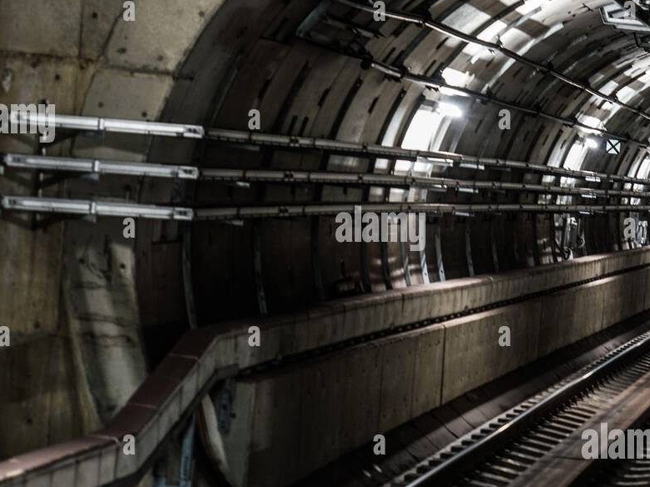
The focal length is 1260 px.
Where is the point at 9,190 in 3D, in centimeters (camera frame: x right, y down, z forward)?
(-268, -45, 1090)

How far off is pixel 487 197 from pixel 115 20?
1107 cm

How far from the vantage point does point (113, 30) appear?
434 inches

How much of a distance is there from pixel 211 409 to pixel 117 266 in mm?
1554

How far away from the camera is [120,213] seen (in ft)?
34.7

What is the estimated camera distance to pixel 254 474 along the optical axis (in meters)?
11.6

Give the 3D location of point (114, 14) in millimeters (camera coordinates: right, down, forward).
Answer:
(-1812, -1976, 11036)

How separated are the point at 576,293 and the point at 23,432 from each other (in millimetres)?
15413

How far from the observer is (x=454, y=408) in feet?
56.7

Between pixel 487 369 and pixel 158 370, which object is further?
pixel 487 369

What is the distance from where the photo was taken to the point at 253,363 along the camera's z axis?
11.7 metres

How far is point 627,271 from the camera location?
30340mm

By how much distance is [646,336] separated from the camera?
27.1 metres

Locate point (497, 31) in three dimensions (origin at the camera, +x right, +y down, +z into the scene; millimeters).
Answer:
(2474, -3041, 18064)

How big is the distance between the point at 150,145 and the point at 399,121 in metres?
6.38

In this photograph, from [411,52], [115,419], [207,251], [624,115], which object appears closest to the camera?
[115,419]

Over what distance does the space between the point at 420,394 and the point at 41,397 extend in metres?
6.02

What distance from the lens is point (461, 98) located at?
59.9ft

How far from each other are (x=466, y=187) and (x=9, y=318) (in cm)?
852

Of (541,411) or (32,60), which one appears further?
(541,411)

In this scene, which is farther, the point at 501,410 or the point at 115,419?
the point at 501,410

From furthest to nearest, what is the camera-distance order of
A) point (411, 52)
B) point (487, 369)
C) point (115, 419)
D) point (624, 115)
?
point (624, 115), point (487, 369), point (411, 52), point (115, 419)

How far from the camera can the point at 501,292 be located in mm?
19170
